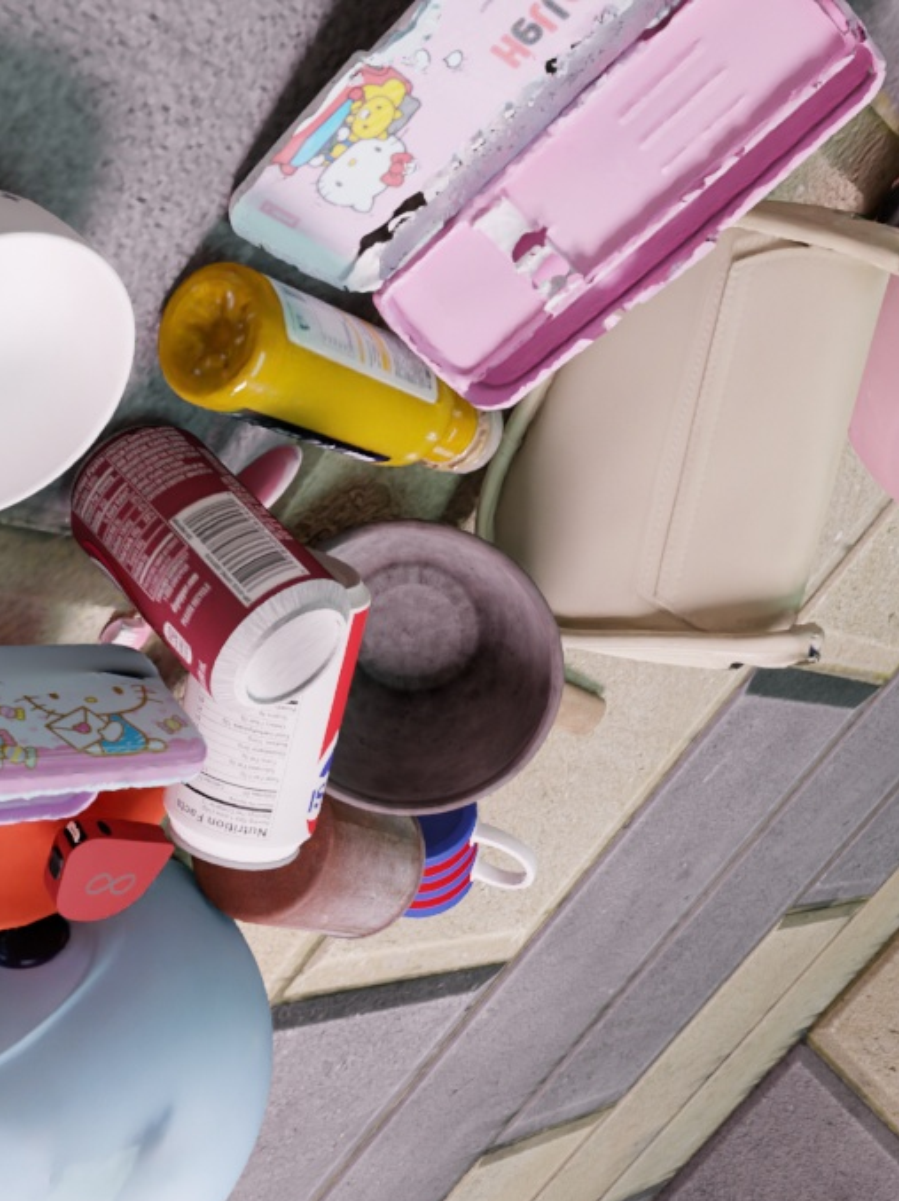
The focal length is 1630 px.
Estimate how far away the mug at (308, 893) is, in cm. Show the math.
Opposite edges: (195, 862), (413, 898)
Real size ≈ 11.9 cm
Size in the image = √((413 − 195)² + (898 − 862)²) = 221 px
Depth = focal length × real size ÷ size in the image = 1630 × 11.9 ÷ 221 = 87.8 cm
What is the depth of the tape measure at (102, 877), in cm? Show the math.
Opposite edges: (49, 855), (172, 855)
Real size ≈ 5.6 cm
Size in the image = 172 − 49 = 123 px
Depth = focal length × real size ÷ size in the image = 1630 × 5.6 ÷ 123 = 74.2 cm
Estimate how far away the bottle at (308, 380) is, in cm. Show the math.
Opposite edges: (162, 315), (501, 430)
Real size ≈ 14.5 cm
Size in the image = √((501 − 162)² + (430 − 315)²) = 358 px
Depth = focal length × real size ÷ size in the image = 1630 × 14.5 ÷ 358 = 66.0 cm
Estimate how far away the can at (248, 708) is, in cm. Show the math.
Opposite edges: (317, 552), (240, 870)
Real size ≈ 14.5 cm
Size in the image = √((317 − 240)² + (870 − 552)²) = 327 px
Depth = focal length × real size ÷ size in the image = 1630 × 14.5 ÷ 327 = 72.3 cm
